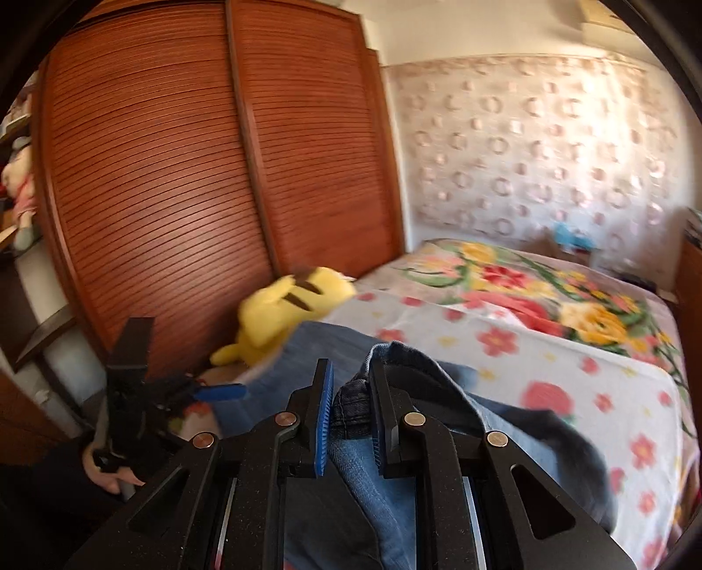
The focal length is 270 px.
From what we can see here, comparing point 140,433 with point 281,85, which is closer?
point 140,433

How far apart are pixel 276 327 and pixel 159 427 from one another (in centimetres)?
51.9

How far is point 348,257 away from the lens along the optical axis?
1.195 m

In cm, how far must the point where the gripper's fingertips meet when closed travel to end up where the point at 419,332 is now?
31.7

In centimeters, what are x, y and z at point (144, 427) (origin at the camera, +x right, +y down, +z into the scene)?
(-15.1, 9.3, 14.5)

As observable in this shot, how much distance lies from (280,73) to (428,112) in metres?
1.458

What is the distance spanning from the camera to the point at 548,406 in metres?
0.250

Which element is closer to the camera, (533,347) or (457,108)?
(533,347)

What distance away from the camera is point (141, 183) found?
0.556 meters

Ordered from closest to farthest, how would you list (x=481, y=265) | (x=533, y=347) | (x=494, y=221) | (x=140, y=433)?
(x=140, y=433) → (x=533, y=347) → (x=481, y=265) → (x=494, y=221)

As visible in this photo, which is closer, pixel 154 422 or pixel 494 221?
pixel 154 422

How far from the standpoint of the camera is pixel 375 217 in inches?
50.00

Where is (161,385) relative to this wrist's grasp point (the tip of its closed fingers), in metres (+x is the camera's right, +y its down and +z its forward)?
(-0.144, 0.027, 0.039)

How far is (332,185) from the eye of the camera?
1.040 meters

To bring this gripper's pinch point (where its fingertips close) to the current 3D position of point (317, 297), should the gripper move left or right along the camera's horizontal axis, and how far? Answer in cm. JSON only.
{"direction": "left", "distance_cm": 8.3}

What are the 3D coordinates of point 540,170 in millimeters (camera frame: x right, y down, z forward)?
(1330, -909, 1374)

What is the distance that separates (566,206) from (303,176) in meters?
1.743

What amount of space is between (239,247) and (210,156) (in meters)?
0.324

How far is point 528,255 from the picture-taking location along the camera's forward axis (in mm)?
1176

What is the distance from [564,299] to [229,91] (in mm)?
1431

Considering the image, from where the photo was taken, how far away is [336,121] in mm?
965

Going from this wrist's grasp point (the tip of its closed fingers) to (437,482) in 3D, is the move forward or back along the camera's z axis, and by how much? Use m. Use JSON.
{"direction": "back", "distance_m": 0.076}

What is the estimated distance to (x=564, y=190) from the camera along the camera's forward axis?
1.313 metres

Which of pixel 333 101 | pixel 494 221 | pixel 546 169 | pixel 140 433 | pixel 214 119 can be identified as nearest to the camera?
pixel 140 433

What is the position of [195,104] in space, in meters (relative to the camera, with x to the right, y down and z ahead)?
(-0.471, -0.615, 0.583)

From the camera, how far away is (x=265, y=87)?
705mm

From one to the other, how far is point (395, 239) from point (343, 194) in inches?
17.52
